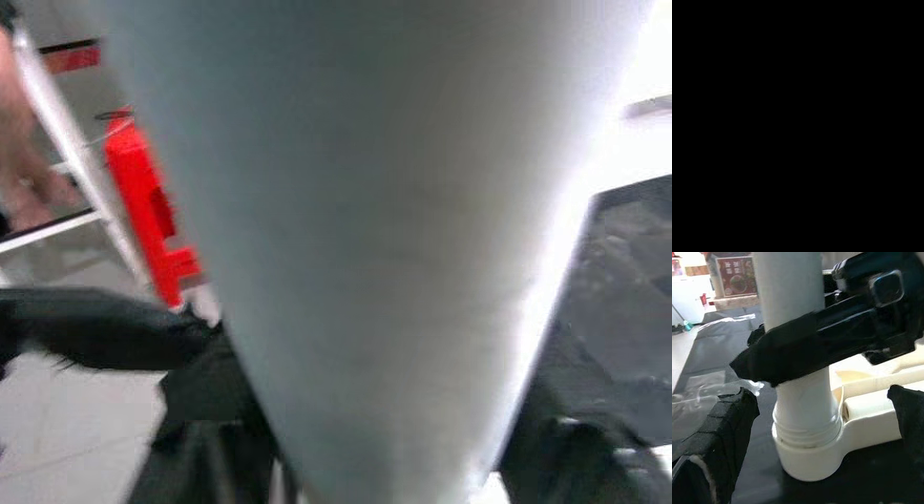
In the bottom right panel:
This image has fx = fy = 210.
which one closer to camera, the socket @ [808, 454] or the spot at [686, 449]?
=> The spot at [686, 449] is in front.
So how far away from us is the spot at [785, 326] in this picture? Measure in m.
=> Roughly 0.099 m.
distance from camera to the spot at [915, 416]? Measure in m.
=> 0.079 m from the camera.
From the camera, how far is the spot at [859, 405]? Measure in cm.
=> 19.4 cm.
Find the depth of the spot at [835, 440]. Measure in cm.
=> 16.5 cm or so.
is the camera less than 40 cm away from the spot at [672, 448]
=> yes
